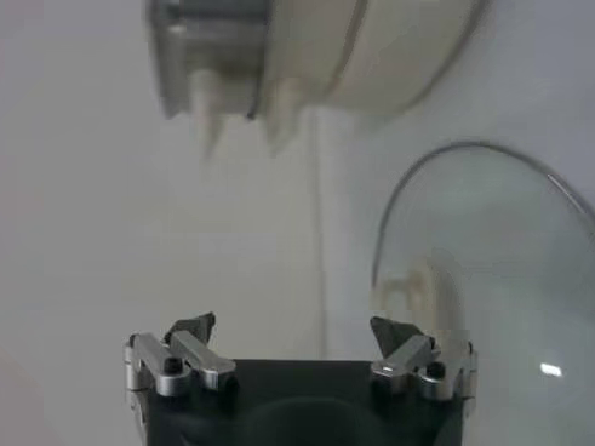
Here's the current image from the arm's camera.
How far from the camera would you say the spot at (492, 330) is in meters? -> 0.290 m
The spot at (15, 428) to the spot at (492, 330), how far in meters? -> 0.630 m
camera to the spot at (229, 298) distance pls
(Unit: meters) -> 0.618 m
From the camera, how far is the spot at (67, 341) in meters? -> 0.559 m
